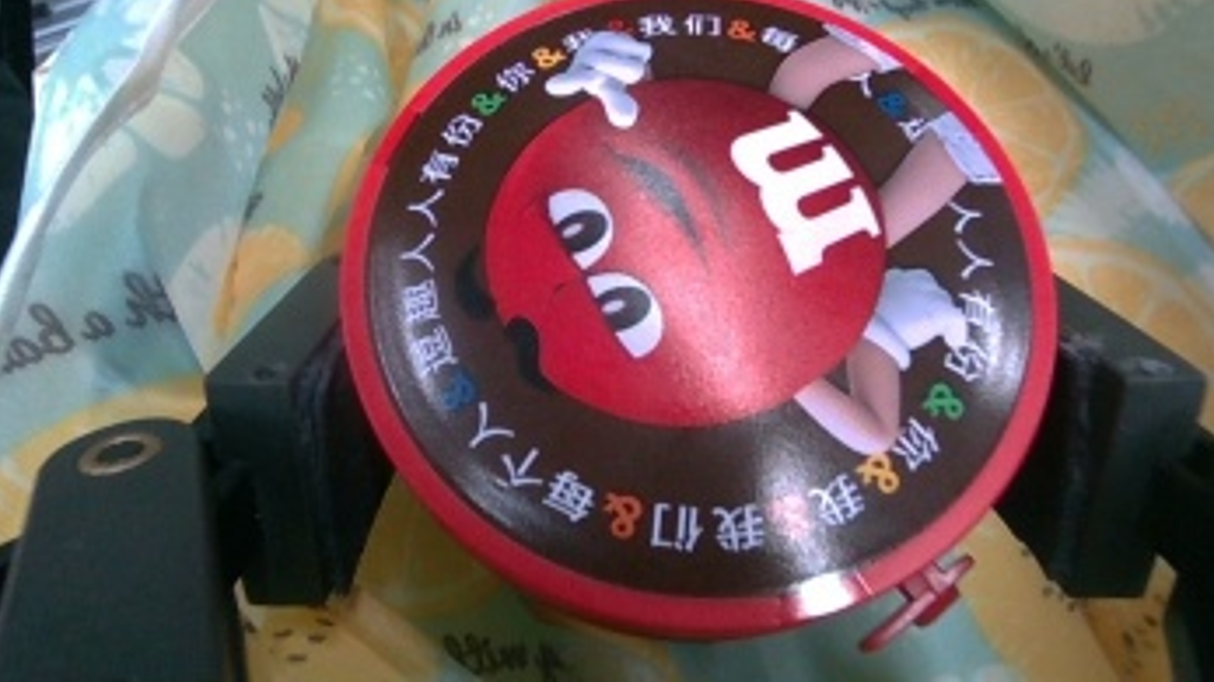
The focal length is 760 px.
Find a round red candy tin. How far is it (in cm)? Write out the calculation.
Pixel: (701, 323)
Edge pixels: (373, 419), (1024, 192)
Size in the image = sqrt((1024 - 373)^2 + (419 - 192)^2) = 689 px
Physical size: about 6.6 cm
Distance = focal length * physical size / size in the image = 760 * 6.6 / 689 = 7.3 cm
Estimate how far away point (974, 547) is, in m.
0.124
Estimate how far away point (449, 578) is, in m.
0.097
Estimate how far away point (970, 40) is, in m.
0.166
